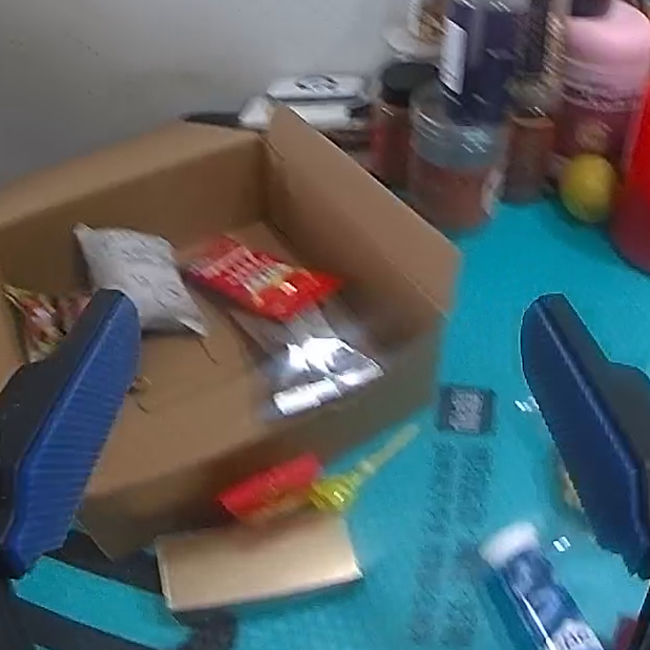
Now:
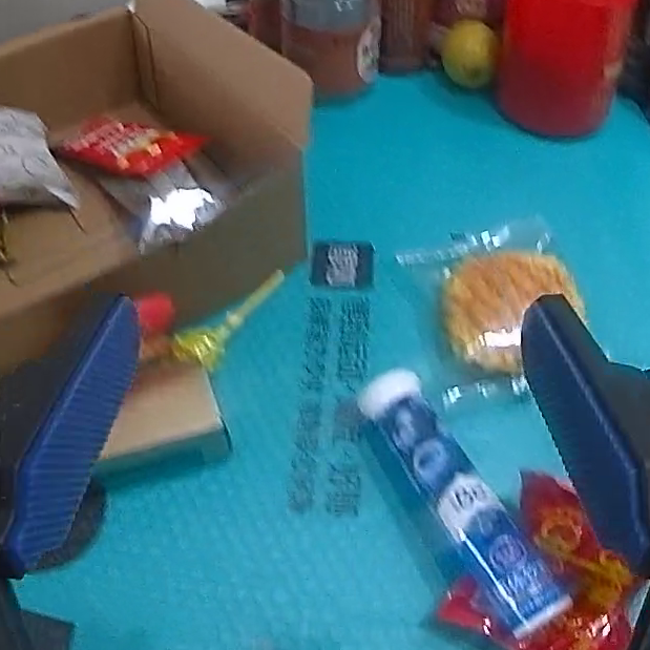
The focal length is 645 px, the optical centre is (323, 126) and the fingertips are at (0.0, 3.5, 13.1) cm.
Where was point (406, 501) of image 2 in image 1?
[514, 637]
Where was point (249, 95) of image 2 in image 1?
[391, 251]
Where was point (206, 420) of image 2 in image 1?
[344, 569]
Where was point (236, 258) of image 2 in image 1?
[373, 411]
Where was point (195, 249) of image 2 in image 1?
[337, 404]
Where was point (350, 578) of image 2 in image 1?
out of view
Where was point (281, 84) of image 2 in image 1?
[427, 249]
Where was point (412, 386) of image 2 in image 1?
[531, 539]
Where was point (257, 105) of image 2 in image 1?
[400, 262]
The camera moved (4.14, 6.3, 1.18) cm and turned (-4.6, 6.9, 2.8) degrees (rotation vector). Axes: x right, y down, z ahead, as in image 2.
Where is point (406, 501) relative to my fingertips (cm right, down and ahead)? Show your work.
In image 1: (514, 637)
Lens distortion: too large to triangulate
Depth by eye ≈ 27.0 cm
Right of the camera ≈ 4.0 cm
Down from the camera ≈ 17.9 cm
Offset = (right, down, depth) − fingertips = (4.0, 17.9, 27.0) − (0.0, 3.5, 13.1) = (4.0, 14.4, 13.9) cm
Between the fingers? no
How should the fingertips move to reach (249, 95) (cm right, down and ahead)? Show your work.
In image 1: (391, 251)
Lens distortion: small
Corrected for the turn = (391, 251) rotated by (4.6, -6.9, -2.8) degrees = (317, 196)
Shift in y = 196 − 95 = 101 px
Pixels from centre = 196 − 126 = 70 px
Depth = (focal length × move down − pixels from centre × move ahead) / shift = (645 × 6.3 − 70 × 1.18) / 101 = (4063.5 − 82.6) / 101 = 3980.9 / 101 = 39.4 cm
Right of the camera = (x − centre x) × depth / focal length = (249 − 323) × 39.4 / 645 = -4.5 cm
Down from the camera = (y − centre y) × depth / focal length = (95 − 126) × 39.4 / 645 = -1.9 cm
Offset = (right, down, depth) − fingertips = (-4.5, -1.9, 39.4) − (0.0, 3.5, 13.1) = (-4.5, -5.4, 26.3) cm
Between the fingers? no
